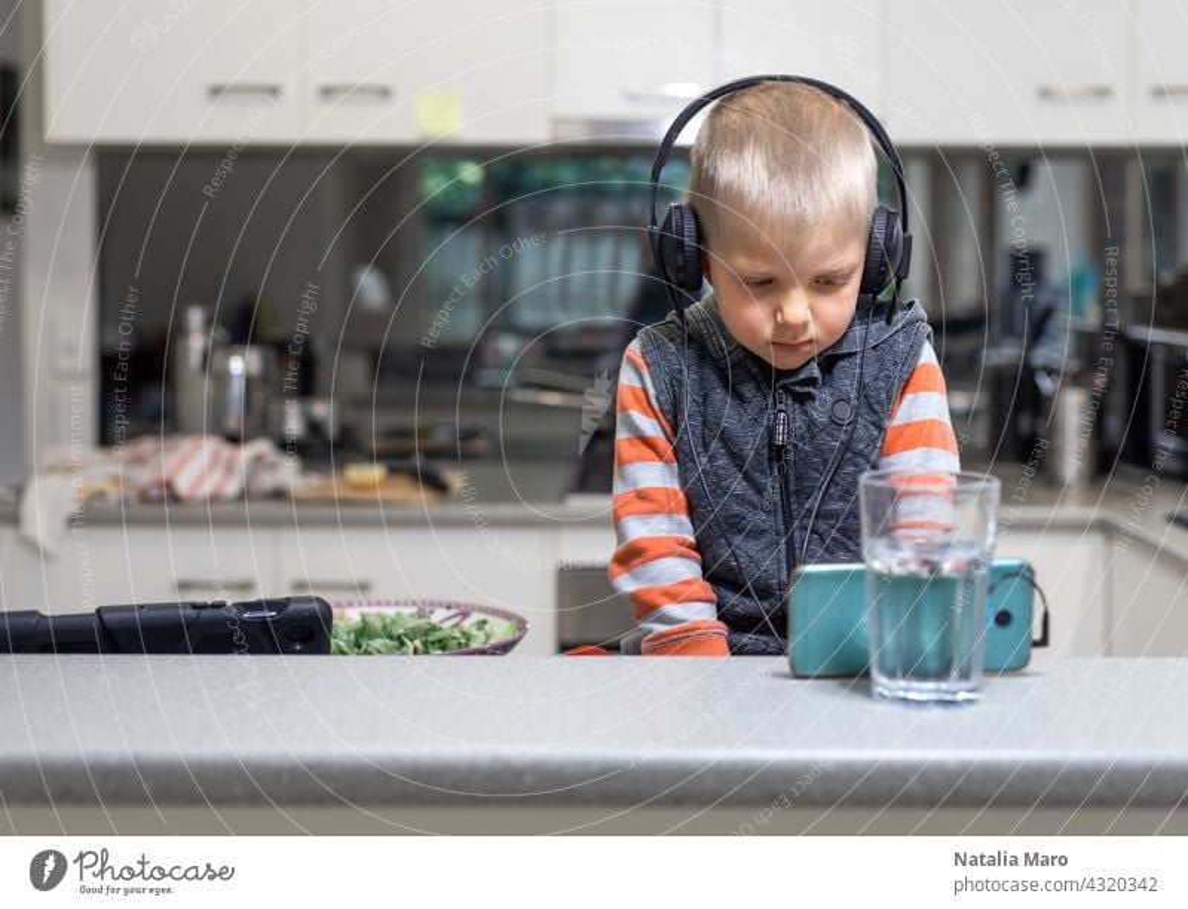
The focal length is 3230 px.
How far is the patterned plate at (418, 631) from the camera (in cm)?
244.5
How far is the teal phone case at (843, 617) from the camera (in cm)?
212.4
